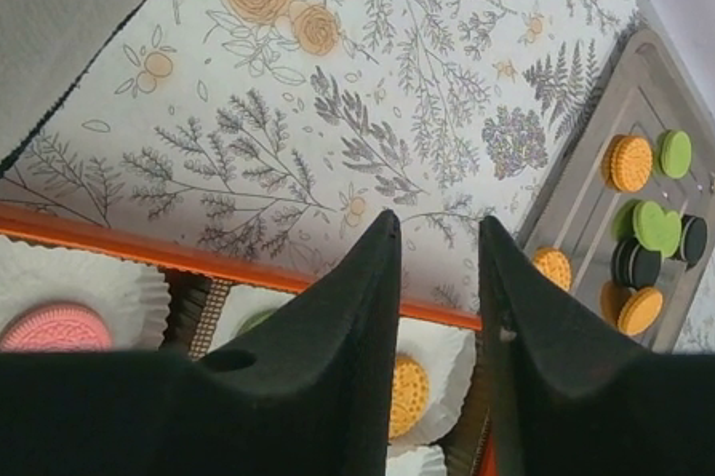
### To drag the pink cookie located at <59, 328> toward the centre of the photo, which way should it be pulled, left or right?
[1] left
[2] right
2

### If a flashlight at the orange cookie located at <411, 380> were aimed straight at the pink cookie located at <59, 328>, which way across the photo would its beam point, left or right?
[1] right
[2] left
2

